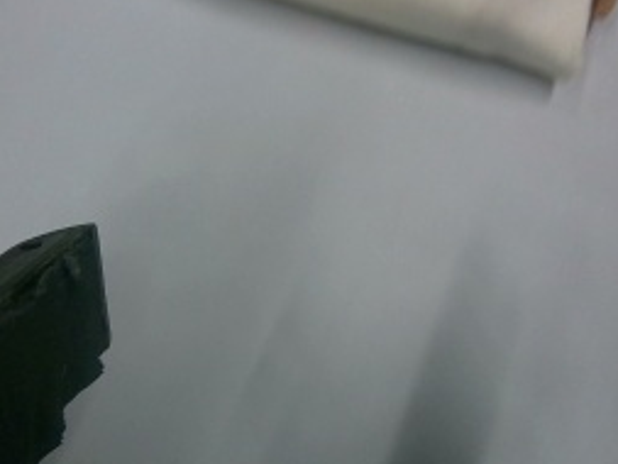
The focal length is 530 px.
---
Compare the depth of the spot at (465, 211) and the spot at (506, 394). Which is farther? The spot at (465, 211).
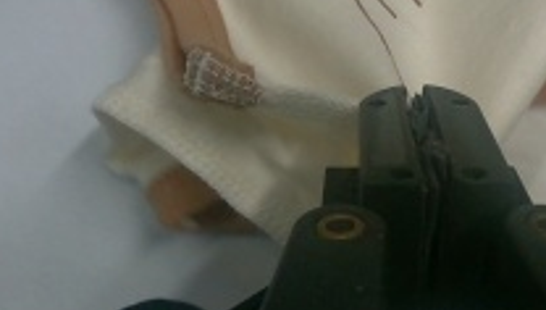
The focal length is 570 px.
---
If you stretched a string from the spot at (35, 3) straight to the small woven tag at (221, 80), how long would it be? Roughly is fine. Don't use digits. Seven centimetres.
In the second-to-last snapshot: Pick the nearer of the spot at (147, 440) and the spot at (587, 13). The spot at (147, 440).
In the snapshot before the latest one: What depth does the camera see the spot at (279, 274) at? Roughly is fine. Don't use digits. Fifteen centimetres.
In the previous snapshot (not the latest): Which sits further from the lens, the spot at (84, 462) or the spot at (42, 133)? The spot at (42, 133).
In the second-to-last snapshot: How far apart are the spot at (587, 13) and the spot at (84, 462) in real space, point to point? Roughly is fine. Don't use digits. Twenty centimetres.
